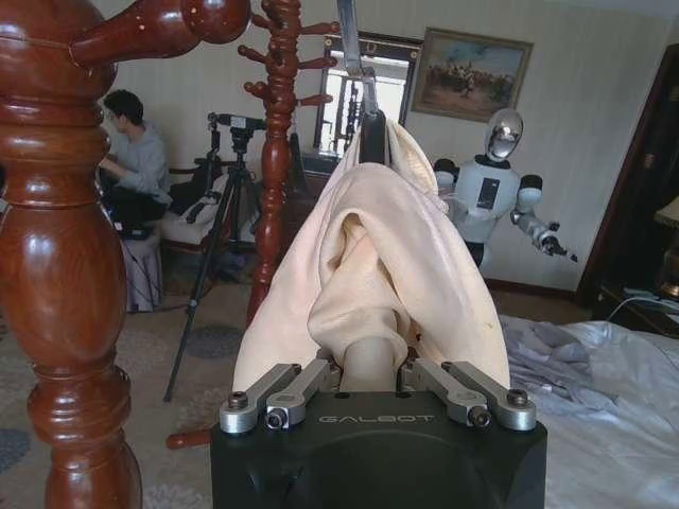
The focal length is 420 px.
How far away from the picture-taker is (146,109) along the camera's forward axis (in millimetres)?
3468

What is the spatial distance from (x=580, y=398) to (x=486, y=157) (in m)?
1.124

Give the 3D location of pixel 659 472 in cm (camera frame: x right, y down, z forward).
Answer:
(77.7, 52.1, 101.8)

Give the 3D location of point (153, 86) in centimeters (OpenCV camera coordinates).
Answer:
(-154.9, -142.8, 340.5)

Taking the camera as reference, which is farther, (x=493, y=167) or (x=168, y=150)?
(x=168, y=150)

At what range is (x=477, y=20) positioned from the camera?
10.202ft

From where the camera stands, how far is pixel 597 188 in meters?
3.456

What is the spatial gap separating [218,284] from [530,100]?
2808mm

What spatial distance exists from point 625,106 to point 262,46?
287.6cm

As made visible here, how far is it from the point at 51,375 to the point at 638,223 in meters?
3.984

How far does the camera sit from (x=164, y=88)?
3.406 meters

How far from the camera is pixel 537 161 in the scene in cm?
342.8

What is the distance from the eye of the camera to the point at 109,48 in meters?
0.235

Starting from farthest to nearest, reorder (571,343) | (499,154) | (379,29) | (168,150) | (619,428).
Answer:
(168,150) > (379,29) > (499,154) > (571,343) > (619,428)

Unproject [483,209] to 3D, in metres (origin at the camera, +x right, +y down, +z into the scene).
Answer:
(0.654, -0.235, 1.932)

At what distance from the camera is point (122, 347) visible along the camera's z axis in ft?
7.211

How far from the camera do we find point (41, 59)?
241mm

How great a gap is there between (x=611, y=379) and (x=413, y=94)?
2544 millimetres

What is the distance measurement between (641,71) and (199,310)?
3.675m

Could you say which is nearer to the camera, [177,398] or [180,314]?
[177,398]

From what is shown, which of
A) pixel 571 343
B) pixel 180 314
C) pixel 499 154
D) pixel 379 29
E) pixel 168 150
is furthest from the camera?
pixel 168 150

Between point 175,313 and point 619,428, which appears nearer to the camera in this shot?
point 619,428

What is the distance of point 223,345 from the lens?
7.760 ft
